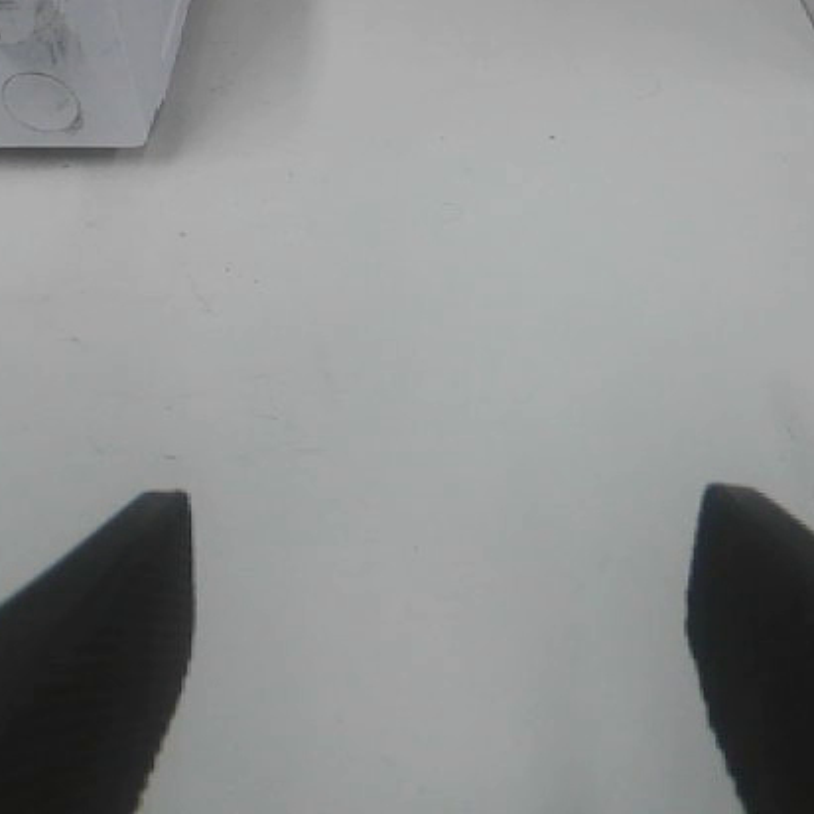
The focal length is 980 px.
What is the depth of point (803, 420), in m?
0.428
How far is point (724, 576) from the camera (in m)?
0.110
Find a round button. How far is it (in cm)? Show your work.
Pixel: (38, 99)
Endpoints: (2, 102), (77, 102)
Size in pixels = 77 - 2 = 75 px
Real size ≈ 3.6 cm
Depth = focal length · real size / size in pixels = 980 · 3.6 / 75 = 47.0 cm
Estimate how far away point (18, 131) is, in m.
0.502
